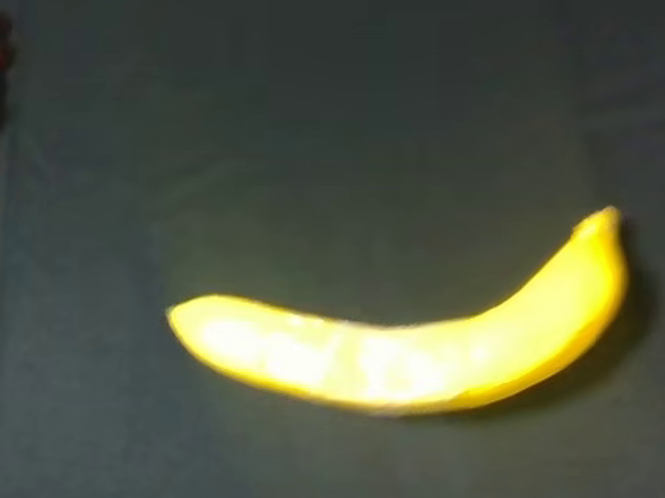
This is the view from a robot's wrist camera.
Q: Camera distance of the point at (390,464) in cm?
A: 39.5
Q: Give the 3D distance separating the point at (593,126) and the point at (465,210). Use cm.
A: 6.2
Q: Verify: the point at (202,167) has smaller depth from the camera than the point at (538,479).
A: No
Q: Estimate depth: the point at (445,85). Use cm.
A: 43.8
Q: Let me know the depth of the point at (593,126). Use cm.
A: 41.4
